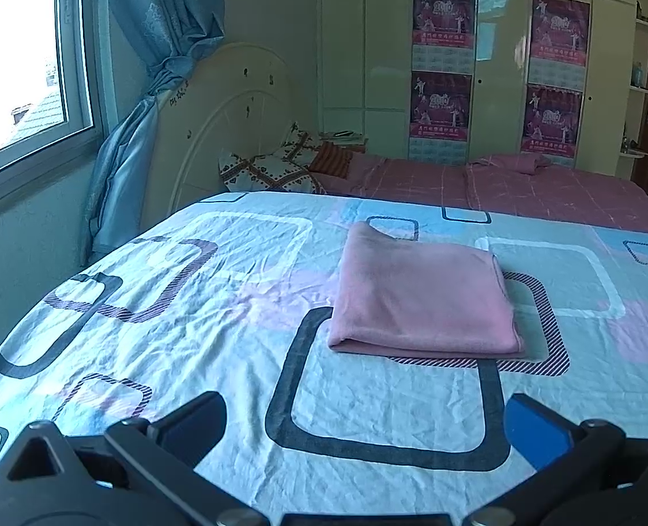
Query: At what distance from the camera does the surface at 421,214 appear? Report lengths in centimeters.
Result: 89.7 centimeters.
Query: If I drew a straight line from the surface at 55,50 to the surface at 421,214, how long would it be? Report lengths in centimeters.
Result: 103.1 centimeters.
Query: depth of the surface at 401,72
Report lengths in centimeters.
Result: 252.2 centimeters.
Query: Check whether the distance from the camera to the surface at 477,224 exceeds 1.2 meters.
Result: No.
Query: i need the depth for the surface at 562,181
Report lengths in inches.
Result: 72.3 inches.
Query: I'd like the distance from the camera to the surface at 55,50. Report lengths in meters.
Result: 0.864 meters.
